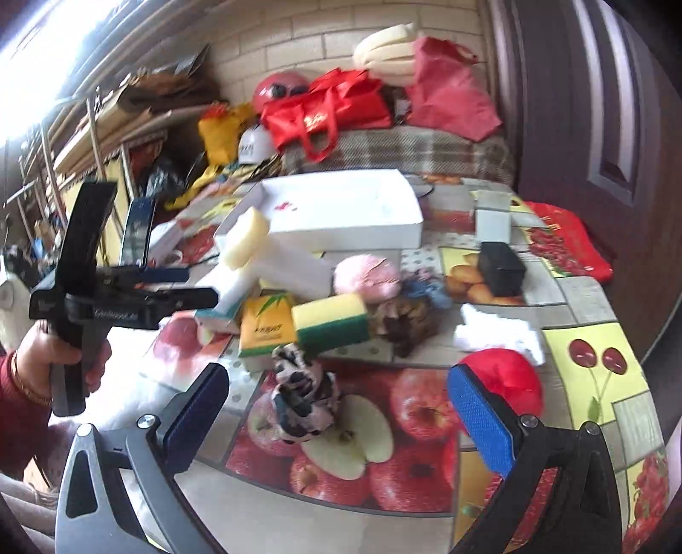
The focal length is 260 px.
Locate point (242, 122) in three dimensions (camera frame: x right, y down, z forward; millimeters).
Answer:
(-389, -680, 867)

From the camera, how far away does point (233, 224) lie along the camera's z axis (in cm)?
40.6

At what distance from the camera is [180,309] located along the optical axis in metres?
0.17

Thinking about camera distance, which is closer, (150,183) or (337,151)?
(337,151)

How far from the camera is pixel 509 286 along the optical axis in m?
0.25

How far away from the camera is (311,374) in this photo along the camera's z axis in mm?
153

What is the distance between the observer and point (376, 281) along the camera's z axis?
0.22 meters

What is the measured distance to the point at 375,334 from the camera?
0.777 ft

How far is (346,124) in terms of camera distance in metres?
0.67

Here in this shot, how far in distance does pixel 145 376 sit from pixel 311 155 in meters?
0.74

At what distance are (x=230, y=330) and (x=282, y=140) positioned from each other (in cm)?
71.0

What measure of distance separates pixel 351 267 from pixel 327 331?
2.37 inches

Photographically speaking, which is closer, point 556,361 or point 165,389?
point 556,361

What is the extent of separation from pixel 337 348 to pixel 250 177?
2.771 ft

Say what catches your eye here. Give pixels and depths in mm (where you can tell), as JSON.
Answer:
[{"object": "dark door", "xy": [597, 107]}, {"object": "black-and-white patterned cloth", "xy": [303, 401], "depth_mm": 143}, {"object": "white box", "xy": [354, 232], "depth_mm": 333}, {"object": "black box", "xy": [501, 264], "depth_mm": 244}, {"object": "red plush", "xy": [507, 379], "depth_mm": 132}, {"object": "yellow tissue pack", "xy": [267, 328], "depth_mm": 216}]

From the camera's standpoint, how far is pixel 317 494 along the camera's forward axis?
0.424ft

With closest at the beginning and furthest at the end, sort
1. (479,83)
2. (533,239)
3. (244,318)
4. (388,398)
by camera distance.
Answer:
(388,398), (244,318), (533,239), (479,83)

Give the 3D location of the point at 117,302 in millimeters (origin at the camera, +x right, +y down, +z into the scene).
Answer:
(-143, 9, 125)
